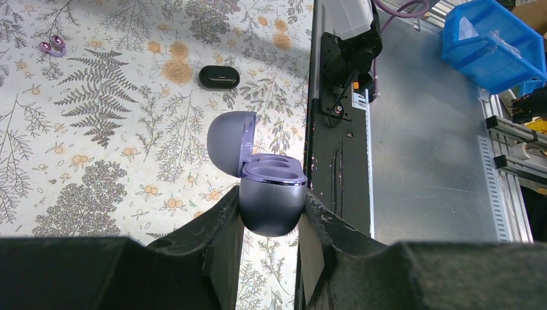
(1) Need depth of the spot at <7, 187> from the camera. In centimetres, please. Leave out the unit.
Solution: 32.3
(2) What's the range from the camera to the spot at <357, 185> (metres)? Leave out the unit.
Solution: 0.503
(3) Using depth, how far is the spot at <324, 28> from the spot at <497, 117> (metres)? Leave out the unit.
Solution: 0.505
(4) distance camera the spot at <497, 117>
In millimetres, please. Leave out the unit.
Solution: 704
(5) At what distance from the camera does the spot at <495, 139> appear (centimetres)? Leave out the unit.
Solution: 71.4
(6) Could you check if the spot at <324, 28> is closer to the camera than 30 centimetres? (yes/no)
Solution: No.
